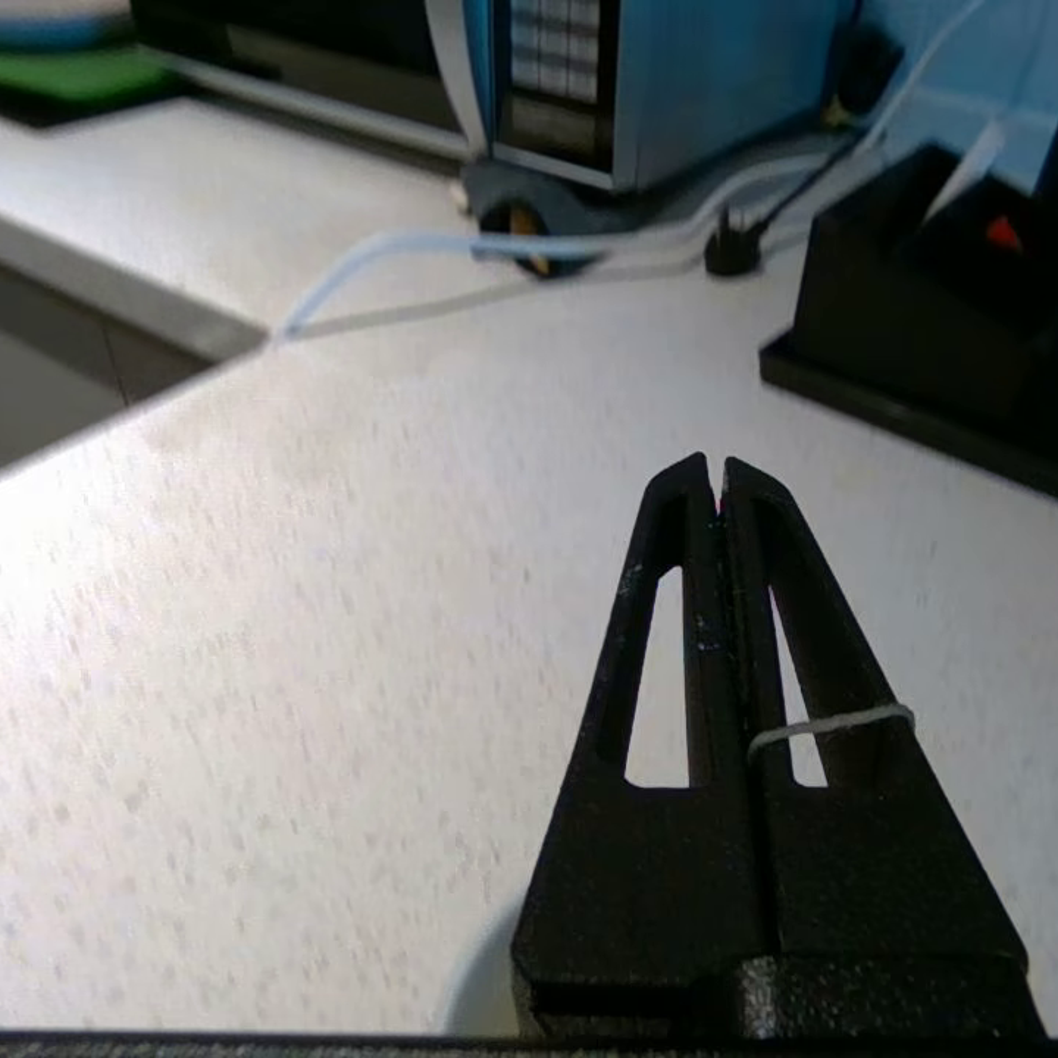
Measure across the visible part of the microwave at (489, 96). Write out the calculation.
Actual span ≈ 47.1 cm
Endpoints: (246, 96), (822, 96)
Span in the image = 822 − 246 = 576 px
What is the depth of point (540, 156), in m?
0.634
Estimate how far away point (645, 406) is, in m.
0.478
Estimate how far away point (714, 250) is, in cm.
59.8
